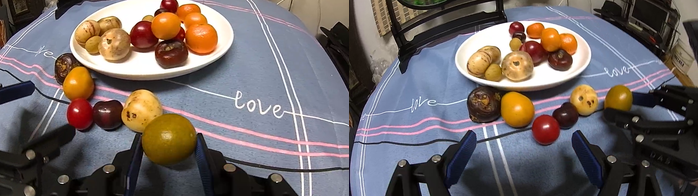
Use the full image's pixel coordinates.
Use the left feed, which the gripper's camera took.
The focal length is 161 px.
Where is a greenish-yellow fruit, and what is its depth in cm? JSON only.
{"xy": [169, 139], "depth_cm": 9.8}
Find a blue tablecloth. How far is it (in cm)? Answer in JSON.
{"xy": [263, 73], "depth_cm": 19.6}
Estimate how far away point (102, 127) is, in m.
0.144
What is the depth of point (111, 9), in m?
0.279
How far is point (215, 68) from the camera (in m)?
0.204
